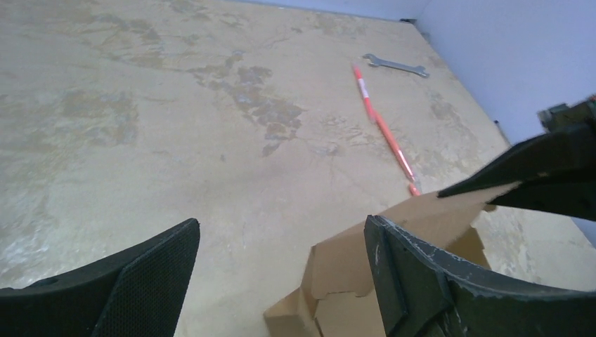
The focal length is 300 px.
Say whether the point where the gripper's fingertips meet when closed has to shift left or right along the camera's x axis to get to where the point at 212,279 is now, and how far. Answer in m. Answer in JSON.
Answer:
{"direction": "left", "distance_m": 0.079}

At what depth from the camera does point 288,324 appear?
0.26 metres

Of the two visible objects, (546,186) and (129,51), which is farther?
(129,51)

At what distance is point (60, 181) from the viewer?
28.6 centimetres

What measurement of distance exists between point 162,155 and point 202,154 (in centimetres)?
4.4

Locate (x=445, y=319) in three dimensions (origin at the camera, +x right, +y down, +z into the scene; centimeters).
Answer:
(3.4, 3.6, 7.2)

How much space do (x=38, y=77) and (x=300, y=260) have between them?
0.36 meters

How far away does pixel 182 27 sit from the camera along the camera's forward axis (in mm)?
465

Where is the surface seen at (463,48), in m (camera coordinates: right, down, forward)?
(0.413, -0.314, 0.769)

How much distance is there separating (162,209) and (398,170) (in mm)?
343

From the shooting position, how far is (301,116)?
0.46m

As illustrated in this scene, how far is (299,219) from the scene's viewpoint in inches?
14.26

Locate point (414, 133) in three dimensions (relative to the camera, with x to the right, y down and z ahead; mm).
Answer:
(202, -68, 546)

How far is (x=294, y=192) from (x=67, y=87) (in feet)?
0.94

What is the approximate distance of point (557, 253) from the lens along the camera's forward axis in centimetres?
51.9

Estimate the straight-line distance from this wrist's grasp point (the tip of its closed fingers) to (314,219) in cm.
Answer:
22.6

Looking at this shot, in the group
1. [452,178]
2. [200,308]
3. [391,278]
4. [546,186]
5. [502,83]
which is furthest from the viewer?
[502,83]

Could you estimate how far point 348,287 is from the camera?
0.21 metres

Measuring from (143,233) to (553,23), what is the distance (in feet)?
2.70

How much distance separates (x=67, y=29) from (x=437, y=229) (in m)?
0.48

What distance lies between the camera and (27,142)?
0.29 metres

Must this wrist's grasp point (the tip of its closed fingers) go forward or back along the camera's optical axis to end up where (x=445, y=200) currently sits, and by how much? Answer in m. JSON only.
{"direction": "forward", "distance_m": 0.079}

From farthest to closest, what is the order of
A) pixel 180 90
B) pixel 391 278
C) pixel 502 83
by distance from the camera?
pixel 502 83, pixel 180 90, pixel 391 278

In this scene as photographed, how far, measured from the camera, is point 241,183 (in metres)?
0.36

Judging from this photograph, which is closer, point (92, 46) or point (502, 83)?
point (92, 46)

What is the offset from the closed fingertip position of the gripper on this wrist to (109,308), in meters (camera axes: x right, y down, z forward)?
(-0.040, 0.010, -0.075)

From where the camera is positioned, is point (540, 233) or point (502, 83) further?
point (502, 83)
